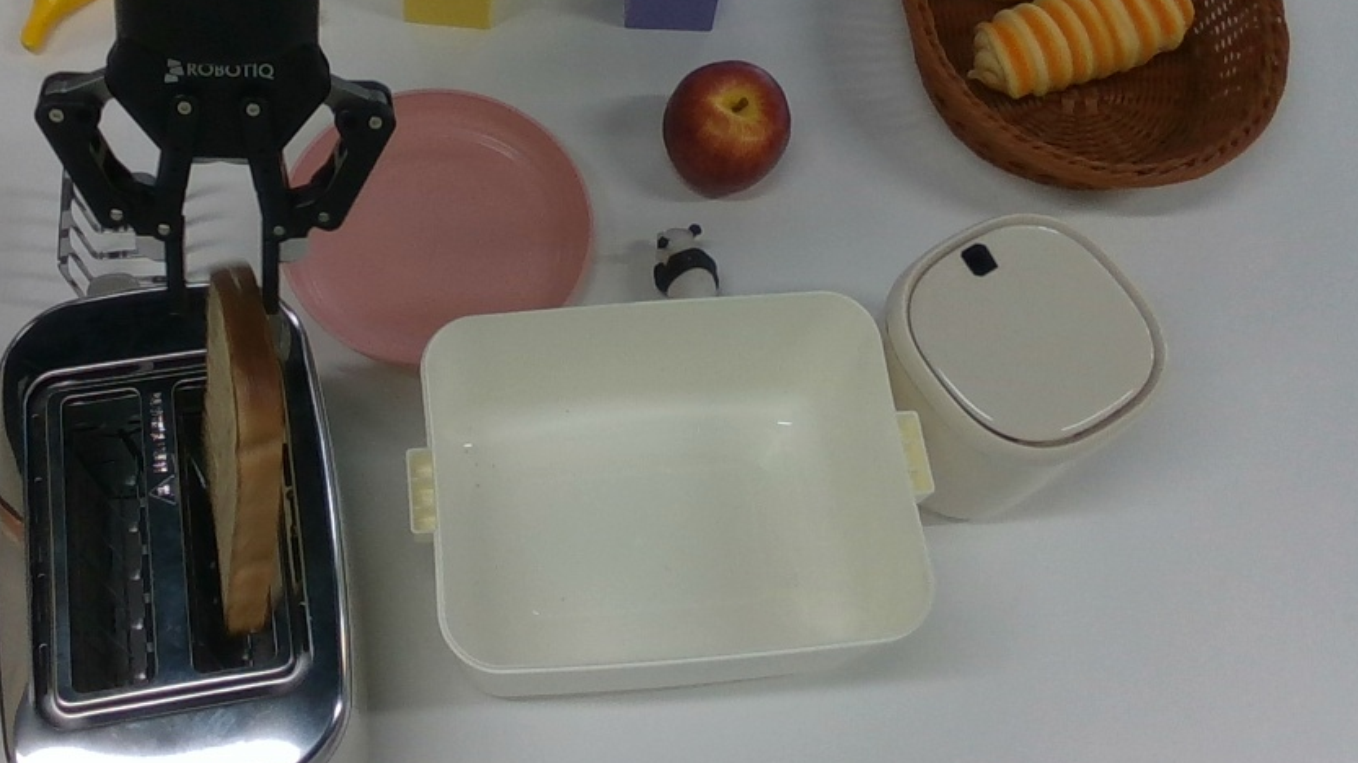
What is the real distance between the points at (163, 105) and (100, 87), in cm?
2.5
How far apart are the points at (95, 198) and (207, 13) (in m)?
0.104
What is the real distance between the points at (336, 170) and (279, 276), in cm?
5.9
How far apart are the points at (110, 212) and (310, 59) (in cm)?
10.1
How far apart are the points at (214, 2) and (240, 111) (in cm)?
5.5
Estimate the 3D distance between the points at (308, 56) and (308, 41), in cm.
1.3
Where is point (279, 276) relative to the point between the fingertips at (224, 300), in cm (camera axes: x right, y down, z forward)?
2.5, -1.0, -1.1
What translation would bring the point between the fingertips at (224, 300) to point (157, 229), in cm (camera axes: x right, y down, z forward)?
-1.9, -2.8, -4.0
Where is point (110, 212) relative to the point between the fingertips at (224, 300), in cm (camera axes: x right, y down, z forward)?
-3.6, -3.4, -4.7
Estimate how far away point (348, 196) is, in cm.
58.0
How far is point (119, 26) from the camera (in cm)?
52.4
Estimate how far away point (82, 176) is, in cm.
56.0
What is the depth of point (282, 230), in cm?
58.5
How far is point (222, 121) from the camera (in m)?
0.555
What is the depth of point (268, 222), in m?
0.582
